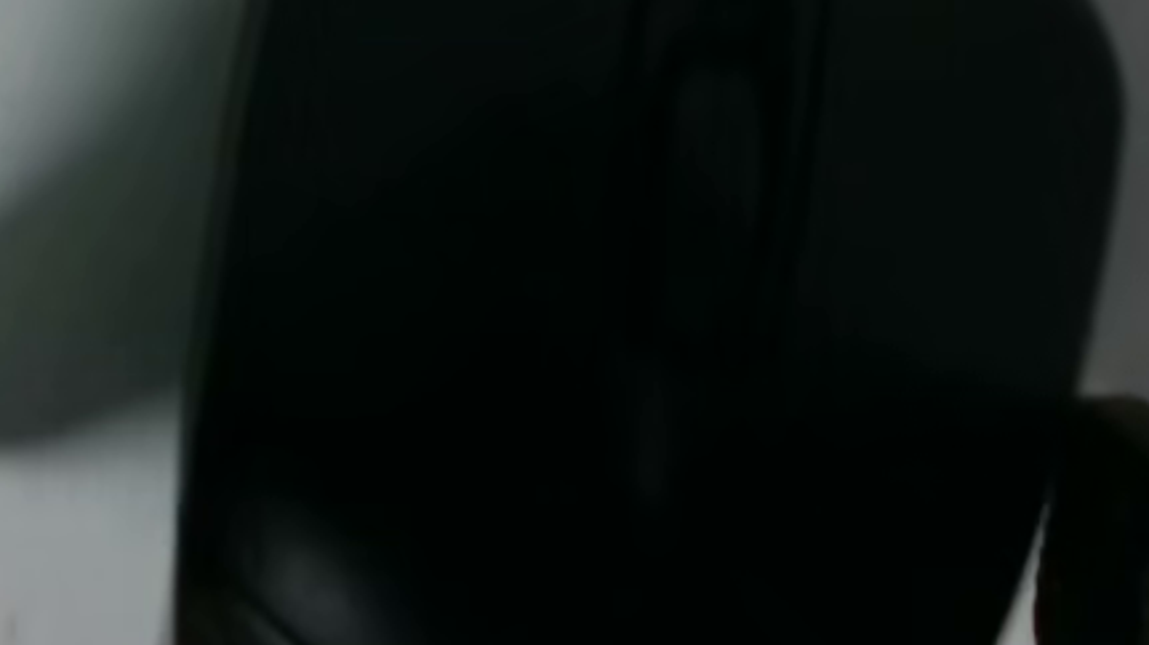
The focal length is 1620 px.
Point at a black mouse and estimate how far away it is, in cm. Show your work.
Pixel: (662, 219)
Endpoints: (237, 79), (1110, 208)
Size in the image = sqrt((1110 - 237)^2 + (208 - 79)^2) = 882 px
True size ≈ 5.6 cm
Distance = focal length * true size / size in the image = 1620 * 5.6 / 882 = 10.3 cm
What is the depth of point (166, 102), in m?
0.127
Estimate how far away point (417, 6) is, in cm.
9.8
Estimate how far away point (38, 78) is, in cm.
12.6
